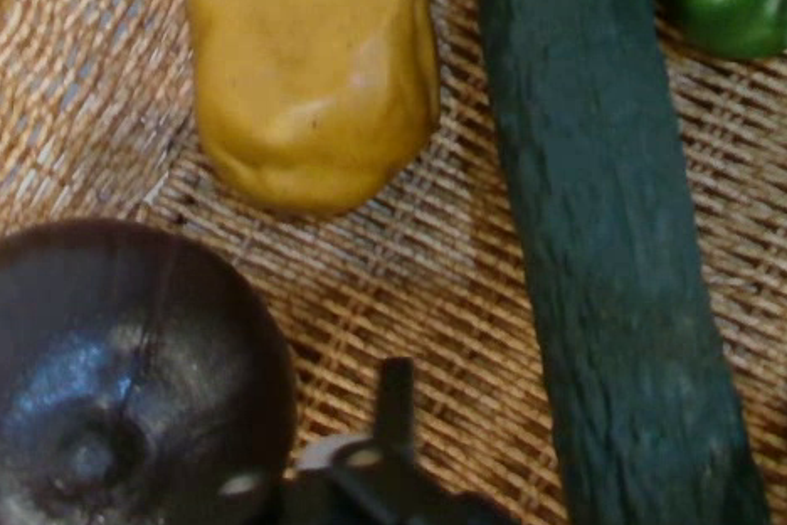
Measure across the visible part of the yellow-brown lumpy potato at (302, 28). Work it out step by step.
True size ≈ 5.4 cm
Endpoints: (190, 36), (430, 19)
Size in the image = sqrt((430 - 190)^2 + (36 - 19)^2) = 241 px
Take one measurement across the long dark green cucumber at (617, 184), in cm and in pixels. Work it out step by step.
True size ≈ 3.5 cm
Endpoints: (514, 207), (685, 170)
Size in the image = sqrt((685 - 514)^2 + (207 - 170)^2) = 175 px
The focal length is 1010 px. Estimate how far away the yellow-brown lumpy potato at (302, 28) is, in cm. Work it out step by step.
Distance = focal length * true size / size in the image = 1010 * 5.4 / 241 = 22.6 cm
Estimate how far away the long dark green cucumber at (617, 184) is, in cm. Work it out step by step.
Distance = focal length * true size / size in the image = 1010 * 3.5 / 175 = 20.2 cm
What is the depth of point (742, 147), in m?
0.260
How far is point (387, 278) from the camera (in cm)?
25.9
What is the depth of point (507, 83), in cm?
21.3
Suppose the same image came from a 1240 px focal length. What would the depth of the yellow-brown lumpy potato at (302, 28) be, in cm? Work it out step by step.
Distance = focal length * true size / size in the image = 1240 * 5.4 / 241 = 27.8 cm
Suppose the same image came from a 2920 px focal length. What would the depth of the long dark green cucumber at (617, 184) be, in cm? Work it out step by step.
Distance = focal length * true size / size in the image = 2920 * 3.5 / 175 = 58.4 cm
